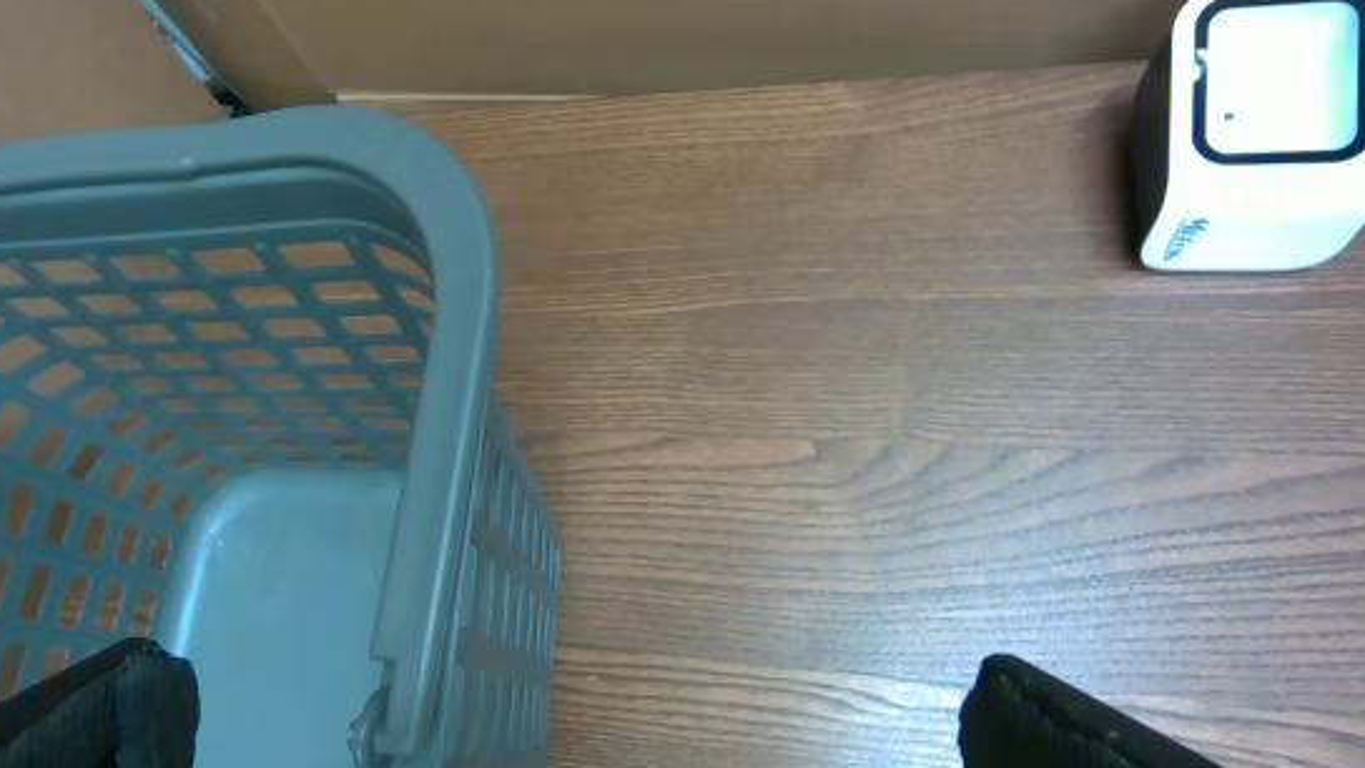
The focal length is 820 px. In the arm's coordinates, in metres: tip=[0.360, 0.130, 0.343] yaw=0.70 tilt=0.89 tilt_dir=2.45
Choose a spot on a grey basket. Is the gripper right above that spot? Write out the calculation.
Grey basket: pixel (111, 345)
Where the gripper would land: (715, 746)
Offset right in the picture ≈ -0.244 m
Offset up in the picture ≈ 0.159 m
Picture right, in the arm's axes = (cos(yaw), sin(yaw)) = (cos(0.70), sin(0.70)) = (0.765, 0.644)
Picture up, in the arm's axes = (-sin(yaw), cos(yaw)) = (-0.644, 0.765)
Move = offset right × picture right + offset up × picture up = -0.244 × (0.765, 0.644) + 0.159 × (-0.644, 0.765) = (-0.289, -0.036) m
New position = tip + move = (0.360, 0.130) + (-0.289, -0.036) = (0.071, 0.094) m
Distance to move = √((-0.289)² + (-0.036)²) = 0.291 m
Lined up (within 0.02 m)? 0.291 ≥ 0.02, so no
